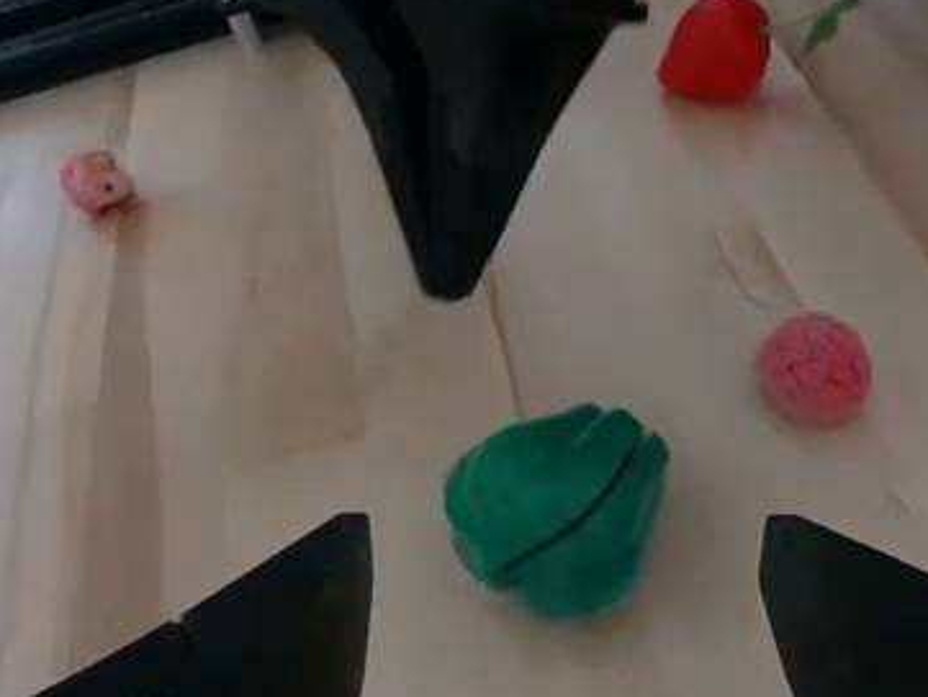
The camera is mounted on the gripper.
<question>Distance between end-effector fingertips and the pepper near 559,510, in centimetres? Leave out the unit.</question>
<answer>7.5</answer>
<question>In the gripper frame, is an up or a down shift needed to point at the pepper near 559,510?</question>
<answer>down</answer>
